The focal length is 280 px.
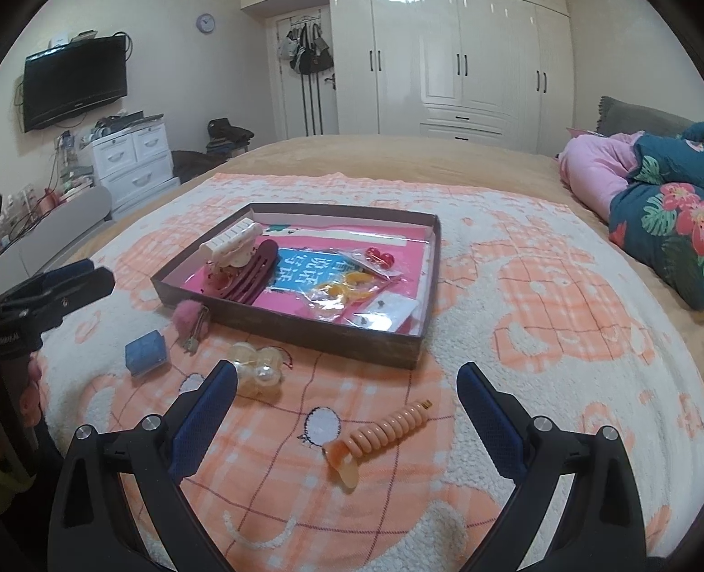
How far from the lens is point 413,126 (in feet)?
7.406

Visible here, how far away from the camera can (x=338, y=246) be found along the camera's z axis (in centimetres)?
36.6

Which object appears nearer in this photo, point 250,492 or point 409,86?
point 250,492

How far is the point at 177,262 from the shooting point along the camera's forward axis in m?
0.303

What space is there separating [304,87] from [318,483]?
3.562 meters

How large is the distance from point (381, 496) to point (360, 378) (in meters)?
0.094

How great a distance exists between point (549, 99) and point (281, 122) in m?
3.054

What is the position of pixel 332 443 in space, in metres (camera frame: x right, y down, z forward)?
(-0.012, 0.095, 0.147)

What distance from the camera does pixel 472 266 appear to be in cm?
31.4

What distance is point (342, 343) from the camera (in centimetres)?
21.4

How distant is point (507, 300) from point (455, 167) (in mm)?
683

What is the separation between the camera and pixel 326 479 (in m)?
0.137

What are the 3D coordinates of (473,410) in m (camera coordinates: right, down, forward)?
(0.046, 0.047, 0.091)

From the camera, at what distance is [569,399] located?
0.519 feet

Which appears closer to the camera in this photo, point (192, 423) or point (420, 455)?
point (192, 423)

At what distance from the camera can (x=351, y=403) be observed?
18.6cm

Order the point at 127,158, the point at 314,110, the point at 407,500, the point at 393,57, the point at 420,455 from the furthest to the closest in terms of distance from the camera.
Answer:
the point at 314,110, the point at 393,57, the point at 127,158, the point at 420,455, the point at 407,500
